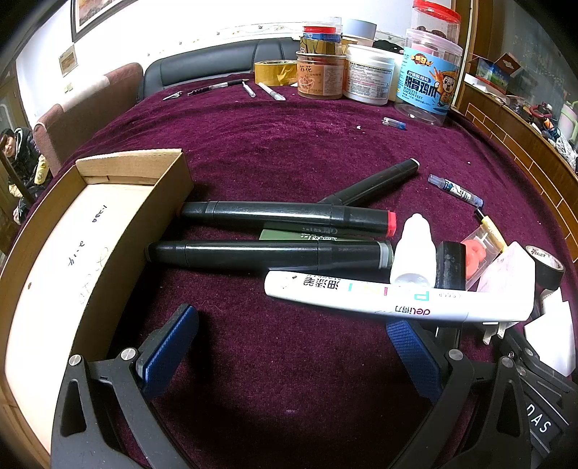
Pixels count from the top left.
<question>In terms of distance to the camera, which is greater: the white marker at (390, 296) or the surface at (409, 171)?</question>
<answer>The farther one is the surface at (409, 171).</answer>
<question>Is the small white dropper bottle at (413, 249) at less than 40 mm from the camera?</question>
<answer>No</answer>
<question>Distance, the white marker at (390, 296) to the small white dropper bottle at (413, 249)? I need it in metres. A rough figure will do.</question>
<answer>Roughly 0.03 m in a straight line.</answer>
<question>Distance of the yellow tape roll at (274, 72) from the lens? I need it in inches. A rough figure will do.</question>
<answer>I'd estimate 14 in.</answer>
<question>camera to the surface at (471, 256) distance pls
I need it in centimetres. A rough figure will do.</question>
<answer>I'd say 12 cm.</answer>
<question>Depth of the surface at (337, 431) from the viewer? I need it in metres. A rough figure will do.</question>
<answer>About 0.07 m from the camera.</answer>
